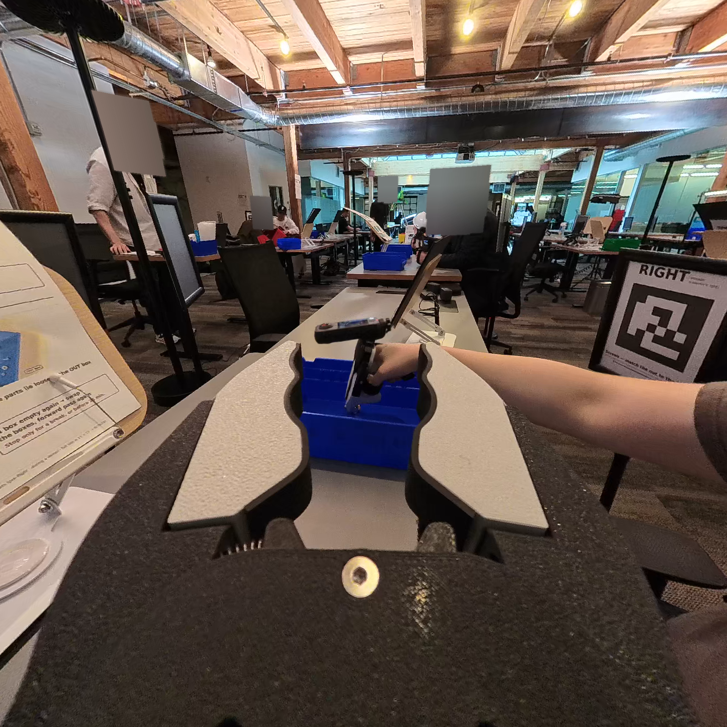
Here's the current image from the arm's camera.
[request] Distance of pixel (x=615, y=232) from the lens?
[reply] 186.0in.
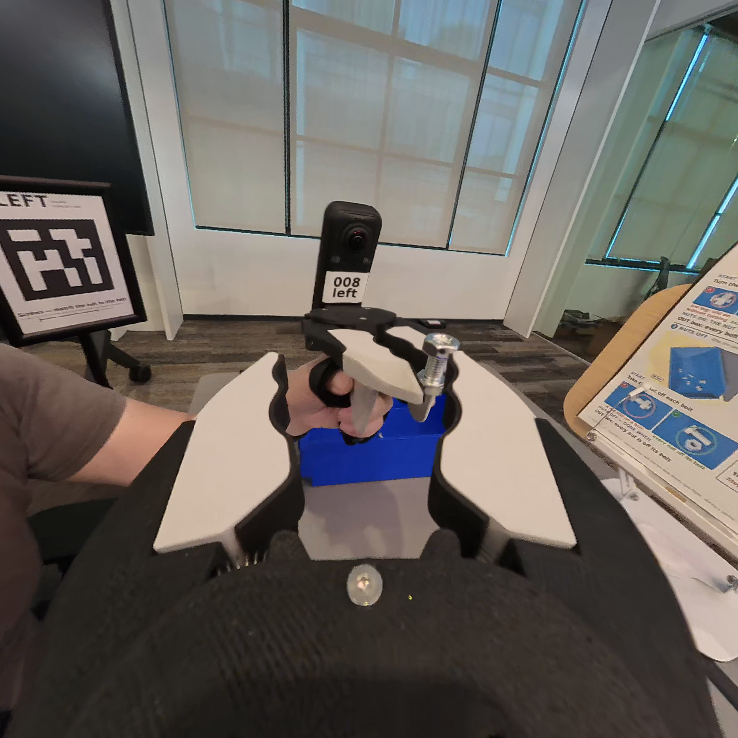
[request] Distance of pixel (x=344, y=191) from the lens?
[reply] 104.2in.
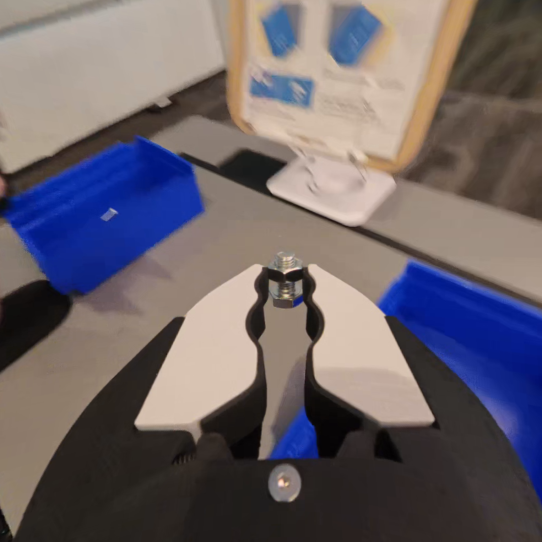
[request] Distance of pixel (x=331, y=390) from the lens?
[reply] 2.7in.
